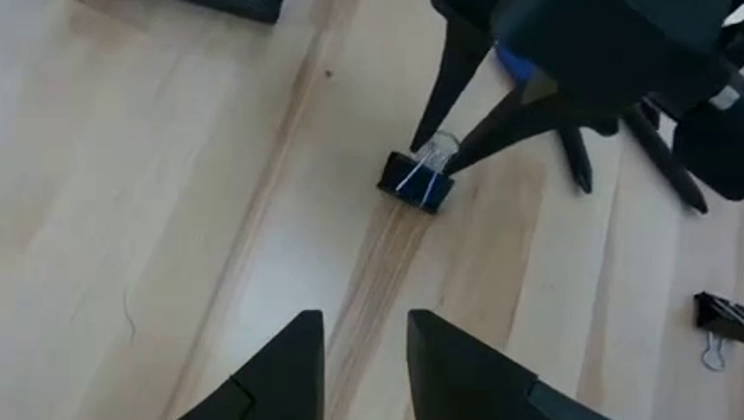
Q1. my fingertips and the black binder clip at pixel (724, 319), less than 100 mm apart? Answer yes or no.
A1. No

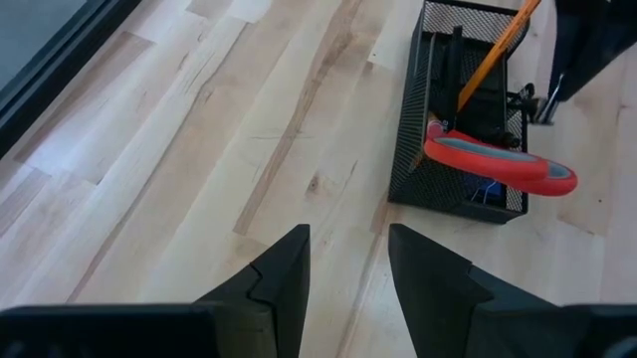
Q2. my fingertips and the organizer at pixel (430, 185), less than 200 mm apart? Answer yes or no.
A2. Yes

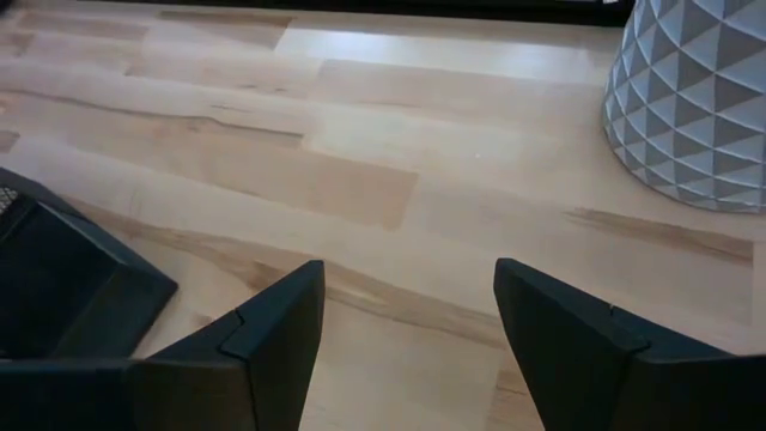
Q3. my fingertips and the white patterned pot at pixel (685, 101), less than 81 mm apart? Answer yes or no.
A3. No

